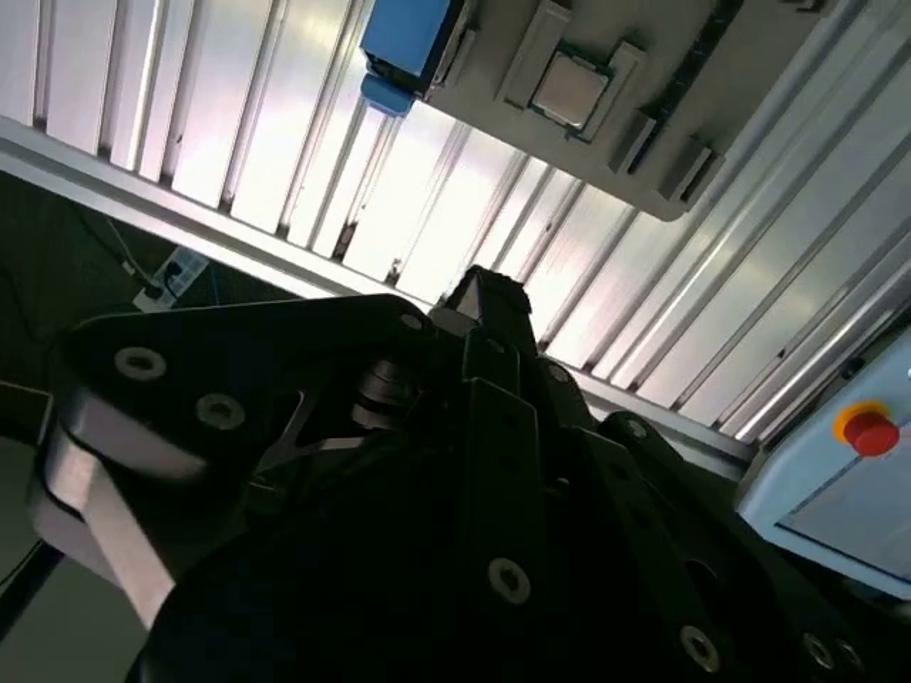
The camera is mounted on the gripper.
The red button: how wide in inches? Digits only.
1.0
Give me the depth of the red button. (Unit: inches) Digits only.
14.5
